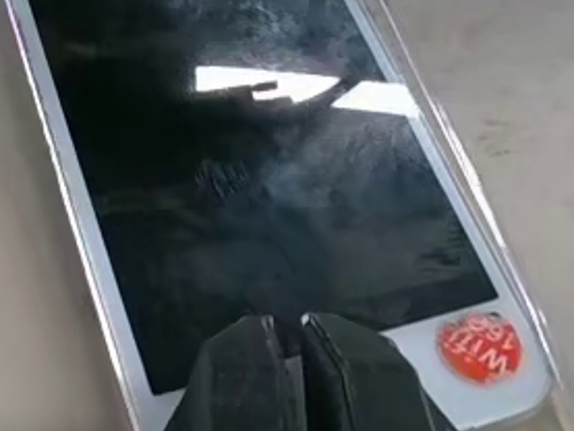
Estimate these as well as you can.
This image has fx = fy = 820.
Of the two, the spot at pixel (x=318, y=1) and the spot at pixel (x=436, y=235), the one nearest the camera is the spot at pixel (x=436, y=235).
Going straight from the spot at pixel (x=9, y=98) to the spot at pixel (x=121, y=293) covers 4 cm.
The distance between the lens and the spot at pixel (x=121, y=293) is 11 cm.
